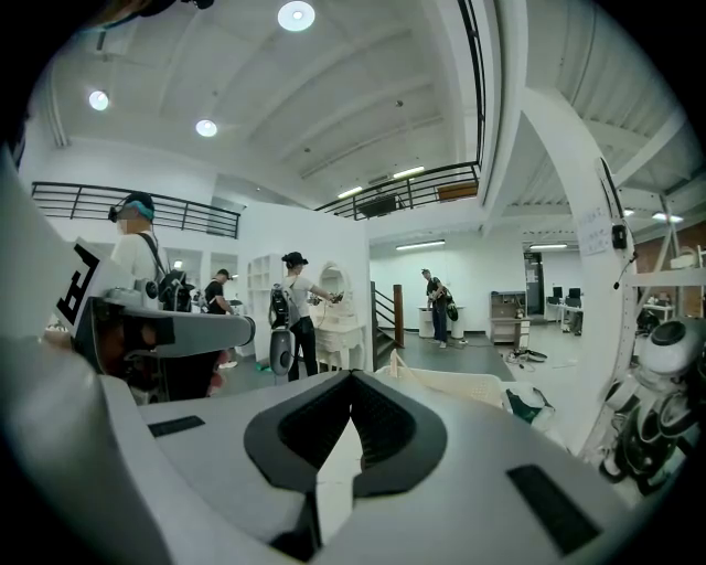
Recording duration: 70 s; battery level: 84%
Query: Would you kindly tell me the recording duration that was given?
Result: 70 s
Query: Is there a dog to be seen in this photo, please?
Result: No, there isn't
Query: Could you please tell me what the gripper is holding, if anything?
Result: It doesn't appear to be holding anything
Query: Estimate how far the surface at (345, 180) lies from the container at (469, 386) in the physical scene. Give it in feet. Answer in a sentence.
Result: The actual distance between the container at (469, 386) and the surface at (345, 180) is close to 25.6 feet.
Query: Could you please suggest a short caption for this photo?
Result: People working in a bright, white-walled indoor space
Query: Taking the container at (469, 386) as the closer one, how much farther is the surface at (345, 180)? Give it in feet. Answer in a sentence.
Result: Depth-wise, the surface at (345, 180) exceeds the container at (469, 386) by 19.7 feet.
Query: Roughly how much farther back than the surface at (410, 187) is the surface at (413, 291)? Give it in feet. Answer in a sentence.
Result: Taking the surface at (410, 187) as the reference, the surface at (413, 291) is farther away by 2.9 feet.
